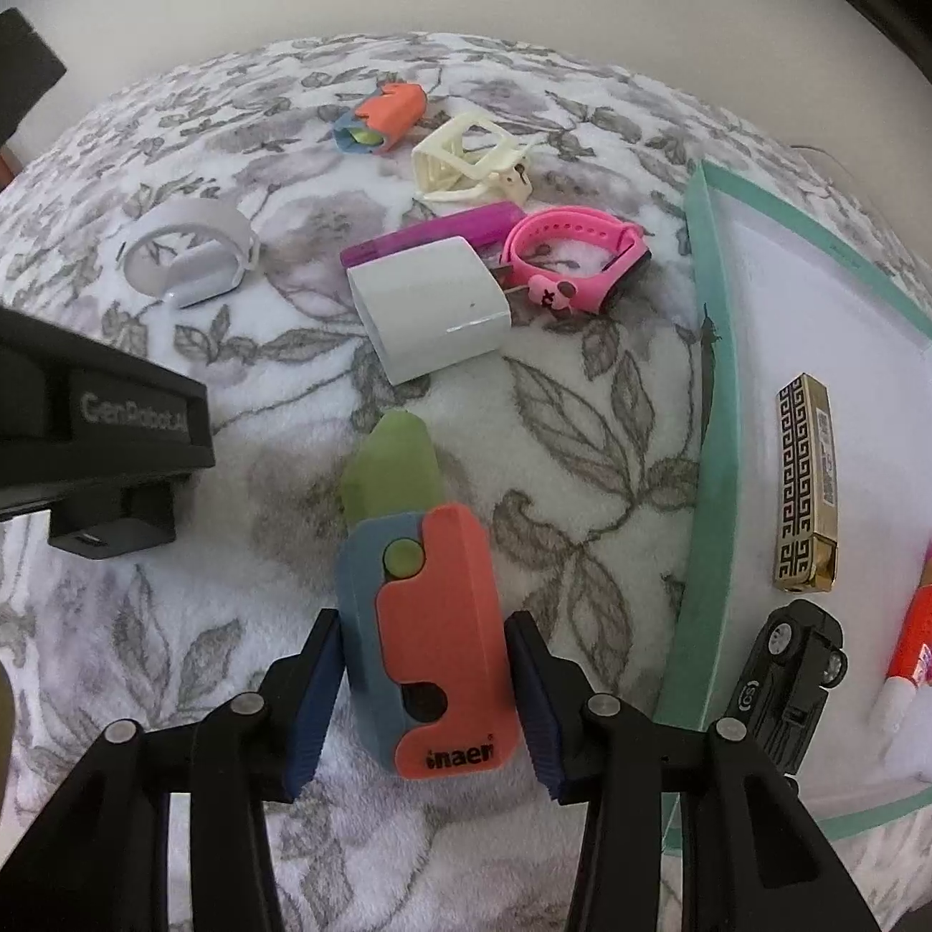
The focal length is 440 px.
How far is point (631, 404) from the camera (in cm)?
14.0
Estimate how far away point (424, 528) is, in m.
0.106
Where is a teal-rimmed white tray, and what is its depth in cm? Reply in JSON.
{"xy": [710, 372], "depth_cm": 12.9}
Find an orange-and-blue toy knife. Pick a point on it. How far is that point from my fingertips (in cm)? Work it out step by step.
Where the fingertips would meet: at (423, 626), depth ≈ 12.9 cm
Orange-and-blue toy knife: at (429, 647), depth ≈ 9.7 cm
Ahead = object depth − fingertip depth = 9.7 − 12.9 = -3.2 cm
Right of the fingertips ≈ 0.1 cm
Down from the fingertips ≈ -0.4 cm
Total distance = √(ahead² + right² + down²) = √((-3.2)² + 0.1² + (-0.4)²) = 3.2 cm
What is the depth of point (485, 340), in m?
0.136
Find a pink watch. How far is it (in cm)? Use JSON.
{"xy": [578, 257], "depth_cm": 15.9}
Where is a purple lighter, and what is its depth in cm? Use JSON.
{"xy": [435, 229], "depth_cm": 15.5}
